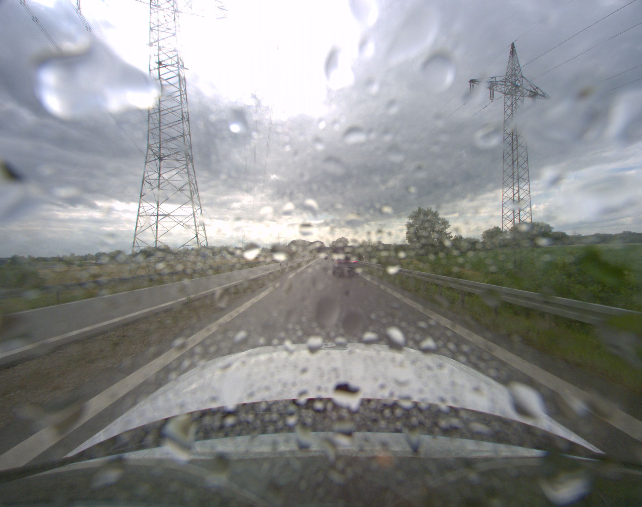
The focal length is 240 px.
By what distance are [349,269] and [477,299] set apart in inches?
333

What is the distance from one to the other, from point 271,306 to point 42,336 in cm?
479

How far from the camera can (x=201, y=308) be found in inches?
298

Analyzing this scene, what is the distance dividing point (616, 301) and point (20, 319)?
16.1 m

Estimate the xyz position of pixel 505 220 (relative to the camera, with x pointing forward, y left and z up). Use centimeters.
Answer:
(3187, -2383, 408)

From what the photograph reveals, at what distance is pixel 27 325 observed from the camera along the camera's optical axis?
6.30 meters

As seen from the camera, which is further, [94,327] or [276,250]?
[276,250]

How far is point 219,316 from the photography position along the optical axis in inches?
240

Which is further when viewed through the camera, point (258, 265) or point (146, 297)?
point (258, 265)

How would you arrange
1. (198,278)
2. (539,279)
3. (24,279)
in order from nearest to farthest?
1. (539,279)
2. (198,278)
3. (24,279)

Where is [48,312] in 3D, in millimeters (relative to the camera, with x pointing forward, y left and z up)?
(8070, 9295, -2013)

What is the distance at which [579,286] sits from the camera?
594 centimetres

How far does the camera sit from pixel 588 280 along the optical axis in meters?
6.49

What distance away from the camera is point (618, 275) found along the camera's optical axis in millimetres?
6401

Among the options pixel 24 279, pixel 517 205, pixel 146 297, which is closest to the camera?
pixel 146 297

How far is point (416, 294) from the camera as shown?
870cm

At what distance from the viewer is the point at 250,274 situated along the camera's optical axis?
20.1 metres

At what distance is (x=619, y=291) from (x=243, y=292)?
11.9 metres

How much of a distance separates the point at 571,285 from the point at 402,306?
4.46m

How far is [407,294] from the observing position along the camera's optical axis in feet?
28.5

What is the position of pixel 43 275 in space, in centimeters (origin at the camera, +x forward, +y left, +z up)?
(3919, 4593, -375)

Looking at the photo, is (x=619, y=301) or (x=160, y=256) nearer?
(x=619, y=301)

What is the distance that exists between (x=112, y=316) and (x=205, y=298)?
119 inches
